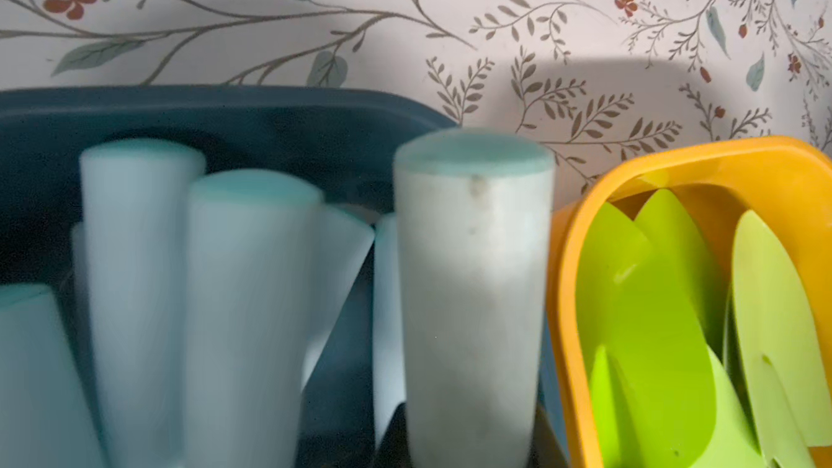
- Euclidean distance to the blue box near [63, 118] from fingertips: 11 cm
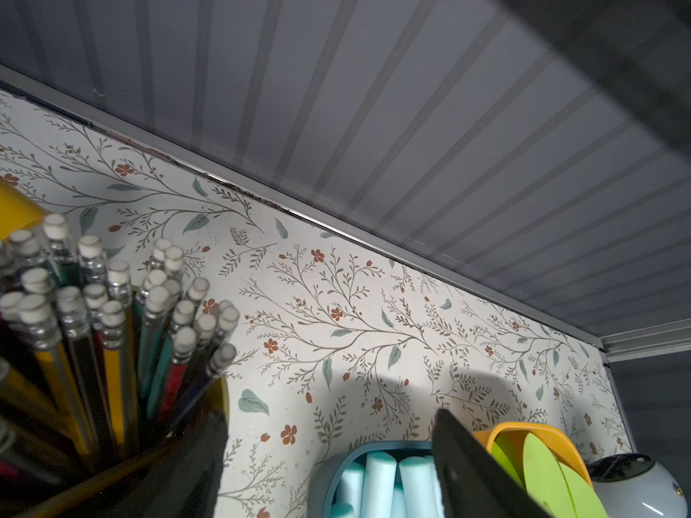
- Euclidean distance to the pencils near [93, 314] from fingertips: 9 cm
